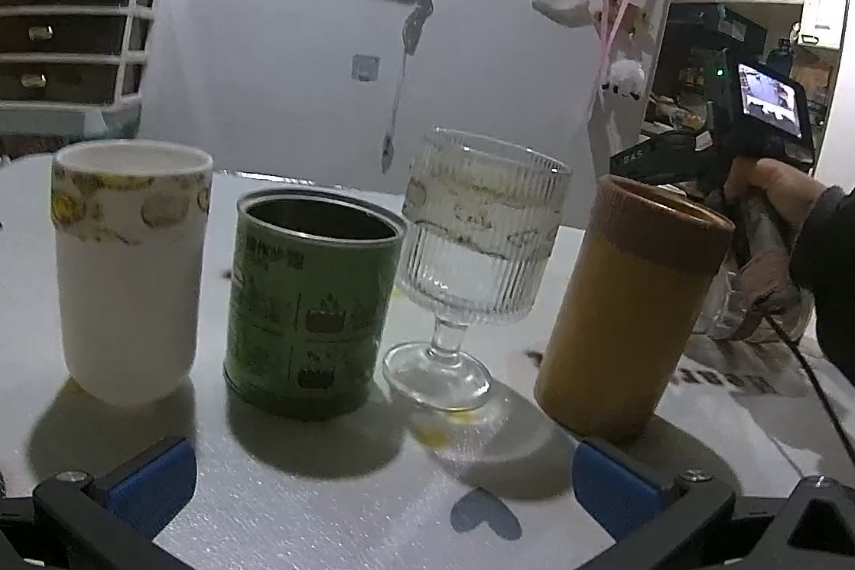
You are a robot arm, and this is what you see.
What width must the gripper clear to close on the green tin, in centimeters? Leave out the unit.
=> 6.8
Which is the more faraway one, the brown cup @ <629, 316> or the white cup @ <128, 277>?
=> brown cup
Report the depth value at the green tin. In centimeters, please. Leave out the unit.
=> 22.6
What is the true 3D distance from the brown cup @ <629, 316> to the white cup @ <128, 277>, in centimeters? Leave out the unit.
=> 21.4
